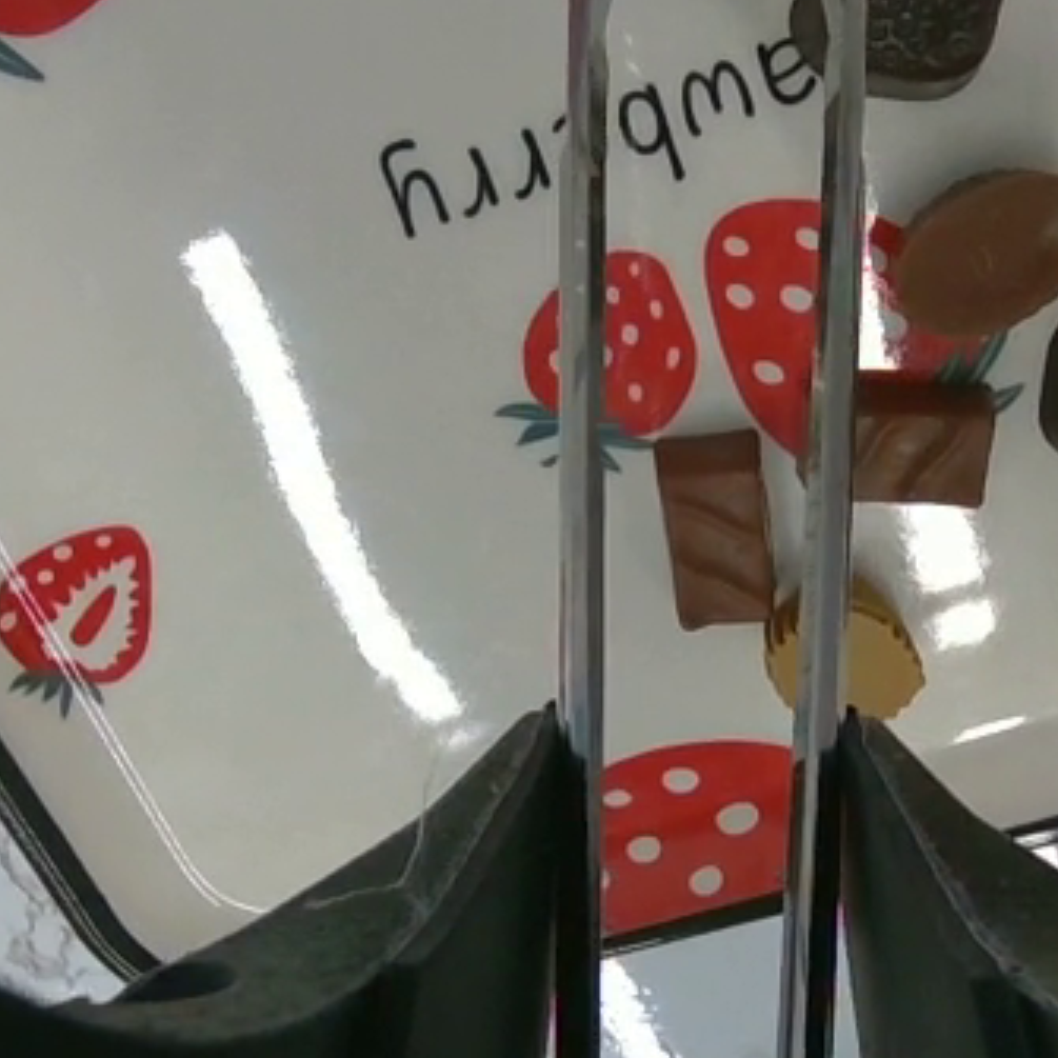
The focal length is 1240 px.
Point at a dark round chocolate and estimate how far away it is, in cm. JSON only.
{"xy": [1005, 238], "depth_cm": 20.8}
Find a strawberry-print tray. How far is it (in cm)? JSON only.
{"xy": [134, 127], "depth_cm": 21.4}
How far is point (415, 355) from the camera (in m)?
0.232
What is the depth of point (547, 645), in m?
0.257
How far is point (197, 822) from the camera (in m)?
0.274
